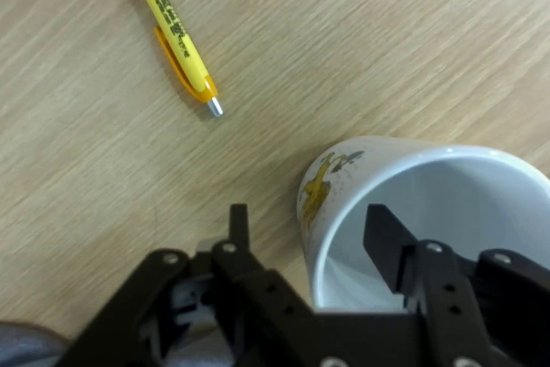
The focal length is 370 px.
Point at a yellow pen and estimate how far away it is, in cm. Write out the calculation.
Position in the image: (184, 56)
Edges: (171, 64), (197, 50)
Span in pixels = √((197 - 171)² + (64 - 50)²) = 30 px
Real span ≈ 1.5 cm
Distance = focal length × real span / span in pixels = 370 × 1.5 / 30 = 18.5 cm
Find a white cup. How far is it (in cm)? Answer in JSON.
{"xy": [454, 199], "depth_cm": 18.7}
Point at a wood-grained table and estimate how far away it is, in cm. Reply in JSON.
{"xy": [62, 153], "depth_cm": 20.3}
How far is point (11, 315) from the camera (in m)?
0.226
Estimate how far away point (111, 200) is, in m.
0.212
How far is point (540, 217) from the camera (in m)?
0.139
